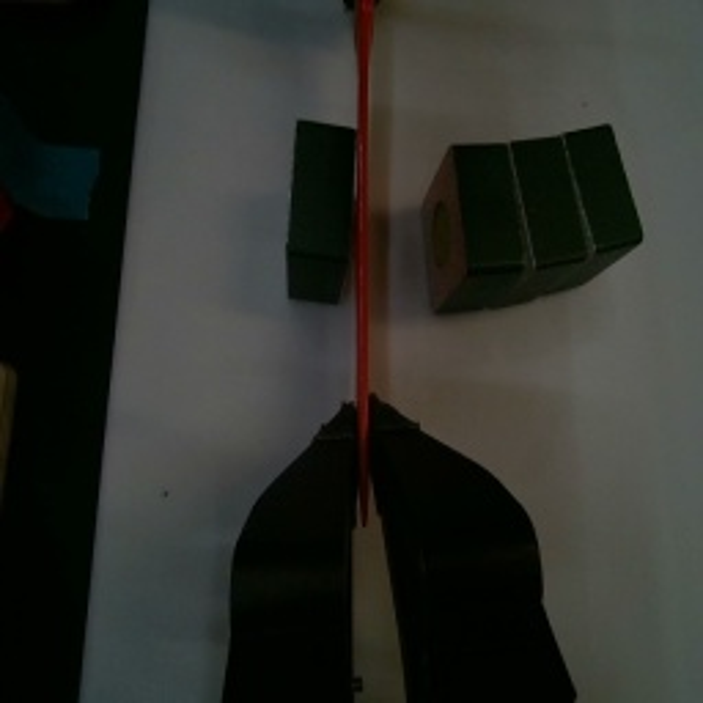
Is it the case that the single block at (319, 210) lies farther from the camera than pixel (306, 355)?
1. No
2. Yes
1
What is the distance between the camera and pixel (226, 567)?
1. 135mm
2. 73mm
3. 249mm
1
which is nearer, pixel (163, 660) or pixel (374, 221)
1. pixel (374, 221)
2. pixel (163, 660)
2
Given 220mm, is pixel (611, 608) nearer the camera than that?
1. No
2. Yes
2
Let me know whether pixel (550, 600) is farther from the camera than 100mm.
1. Yes
2. No
1
Could you estimate how far pixel (468, 108) is from the camera?
1. 174mm
2. 86mm
1
Could you tell me how far apart pixel (163, 660) and the single block at (319, 210) really are?
1. 159mm
2. 112mm
2
Say how far pixel (306, 355) is from pixel (611, 608).
1. 124mm
2. 248mm
3. 62mm
1
